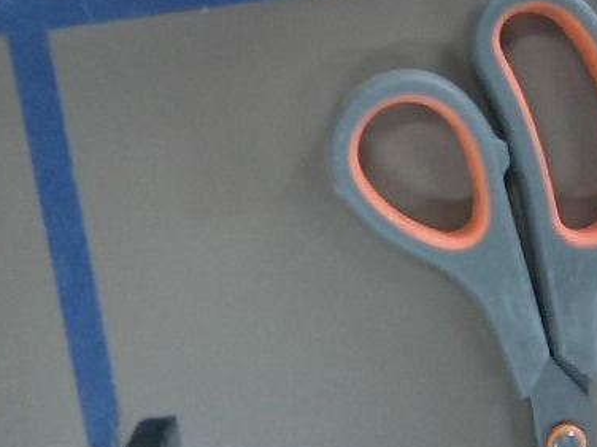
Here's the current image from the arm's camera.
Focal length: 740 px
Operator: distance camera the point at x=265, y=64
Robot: About 0.184 m.
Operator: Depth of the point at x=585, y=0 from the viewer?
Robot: About 0.180 m.
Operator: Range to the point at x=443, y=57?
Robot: About 0.184 m.
